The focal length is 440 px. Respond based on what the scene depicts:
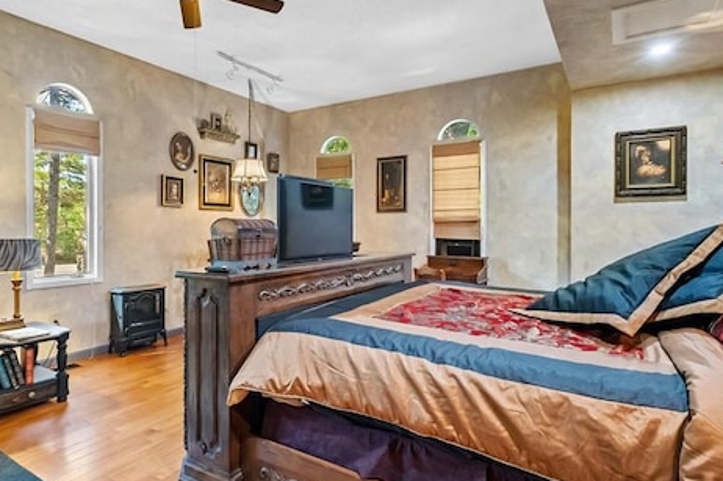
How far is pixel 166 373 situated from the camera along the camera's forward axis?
12.3ft

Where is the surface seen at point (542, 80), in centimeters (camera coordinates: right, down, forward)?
(203, -182, 538)

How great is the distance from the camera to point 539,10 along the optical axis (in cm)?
397

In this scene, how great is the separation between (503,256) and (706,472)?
181 inches

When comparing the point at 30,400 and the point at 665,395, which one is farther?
the point at 30,400

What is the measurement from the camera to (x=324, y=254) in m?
2.54

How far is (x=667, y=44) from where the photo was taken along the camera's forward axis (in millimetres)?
3813

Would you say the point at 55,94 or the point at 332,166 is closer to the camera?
the point at 55,94

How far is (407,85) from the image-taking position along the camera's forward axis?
594 centimetres

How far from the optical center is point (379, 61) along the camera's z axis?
5.04 meters

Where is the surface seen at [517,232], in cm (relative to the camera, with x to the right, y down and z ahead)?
(182, -9, 555)

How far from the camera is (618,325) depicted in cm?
173

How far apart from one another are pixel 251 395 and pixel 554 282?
4.39m

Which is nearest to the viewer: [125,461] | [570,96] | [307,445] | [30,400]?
[307,445]

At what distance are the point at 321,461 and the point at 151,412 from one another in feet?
5.88

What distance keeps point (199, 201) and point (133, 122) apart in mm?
1233

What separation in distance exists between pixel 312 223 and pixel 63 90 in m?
3.38

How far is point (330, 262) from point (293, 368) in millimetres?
794

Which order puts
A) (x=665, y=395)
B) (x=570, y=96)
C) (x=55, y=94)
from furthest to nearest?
(x=570, y=96)
(x=55, y=94)
(x=665, y=395)

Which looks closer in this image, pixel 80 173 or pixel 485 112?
pixel 80 173

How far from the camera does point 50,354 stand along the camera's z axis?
386cm

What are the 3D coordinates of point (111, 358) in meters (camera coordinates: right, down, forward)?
(-2.52, 1.19, 4.16)

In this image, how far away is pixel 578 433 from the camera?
1.29 meters
